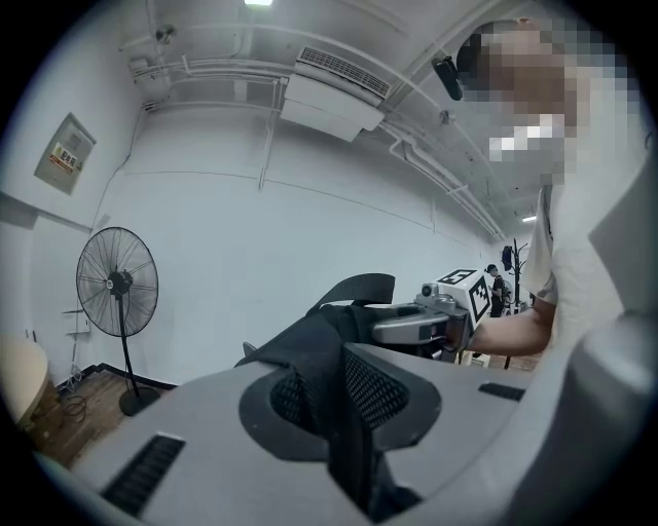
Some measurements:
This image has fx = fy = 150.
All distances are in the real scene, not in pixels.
Measured point to point, point (449, 328) and point (293, 156) are 191 centimetres apart.
From the look of it, point (293, 156) is 147 centimetres from the camera.
The distance from the camera to point (222, 186) comes out to 119 centimetres.
In camera coordinates, point (215, 357) has a depth of 107 centimetres.
From the camera's viewpoint, the closer of point (449, 328) and point (450, 262) is point (449, 328).
A straight line from point (450, 262) to point (215, 357) would be 361 centimetres long.
Point (413, 320) sits 17 centimetres from the camera.
